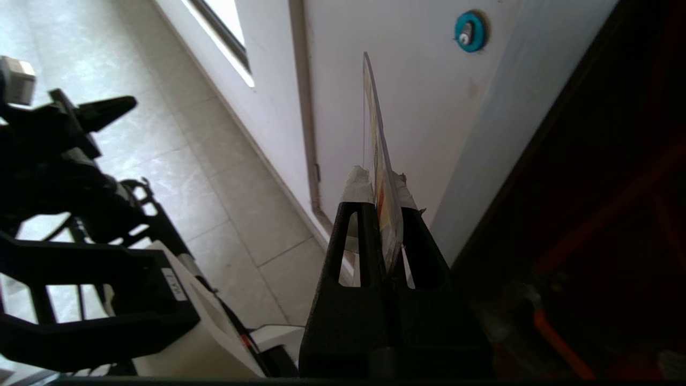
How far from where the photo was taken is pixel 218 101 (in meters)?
2.234

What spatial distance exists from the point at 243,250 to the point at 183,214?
1.319 feet

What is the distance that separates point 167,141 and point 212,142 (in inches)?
11.04

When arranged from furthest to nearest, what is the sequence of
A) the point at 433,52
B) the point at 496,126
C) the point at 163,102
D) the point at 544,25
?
the point at 163,102 → the point at 433,52 → the point at 496,126 → the point at 544,25

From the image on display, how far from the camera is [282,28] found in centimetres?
88.1

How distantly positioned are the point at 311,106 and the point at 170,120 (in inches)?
58.91

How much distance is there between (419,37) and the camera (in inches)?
20.83

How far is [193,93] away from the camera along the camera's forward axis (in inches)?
90.23

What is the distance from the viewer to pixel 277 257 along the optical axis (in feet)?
5.228

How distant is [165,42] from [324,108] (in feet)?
7.610

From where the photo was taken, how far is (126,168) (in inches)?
76.51

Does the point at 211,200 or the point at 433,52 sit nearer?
the point at 433,52

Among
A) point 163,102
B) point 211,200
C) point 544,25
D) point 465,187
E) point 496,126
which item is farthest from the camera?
point 163,102

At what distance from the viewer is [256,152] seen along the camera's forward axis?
77.21 inches

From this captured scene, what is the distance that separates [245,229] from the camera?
1.687m

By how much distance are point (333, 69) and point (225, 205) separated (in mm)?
1174

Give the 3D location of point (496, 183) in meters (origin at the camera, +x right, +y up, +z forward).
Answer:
(0.095, 0.007, 0.217)

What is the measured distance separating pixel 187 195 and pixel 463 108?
64.93 inches

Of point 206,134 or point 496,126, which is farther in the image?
point 206,134

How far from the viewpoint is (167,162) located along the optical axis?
1.955m

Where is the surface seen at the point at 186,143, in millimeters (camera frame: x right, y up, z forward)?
(-941, 297, 2033)

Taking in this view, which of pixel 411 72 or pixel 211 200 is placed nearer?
pixel 411 72

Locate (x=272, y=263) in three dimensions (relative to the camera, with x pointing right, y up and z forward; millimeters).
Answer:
(-336, -315, 1577)
